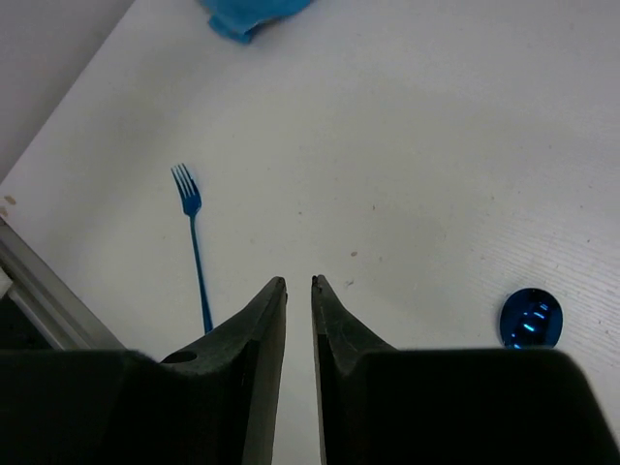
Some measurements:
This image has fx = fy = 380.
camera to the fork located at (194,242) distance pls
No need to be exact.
410 mm
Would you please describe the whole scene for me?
A pale, lightly marked surface holds a blue fork on the left, a round, shiny dark blue object on the right and part of something blue, possibly cloth, at the top. Two dark gripper fingers reach in from the bottom edge, and the lighting is fairly dim.
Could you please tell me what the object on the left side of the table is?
It is a blue fork.
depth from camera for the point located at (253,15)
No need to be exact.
463 mm
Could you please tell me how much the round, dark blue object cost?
Sorry, the photo can't show its price.
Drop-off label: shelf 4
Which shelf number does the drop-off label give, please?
Shelf 4.
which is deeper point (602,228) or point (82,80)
point (82,80)
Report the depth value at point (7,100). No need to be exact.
548 mm
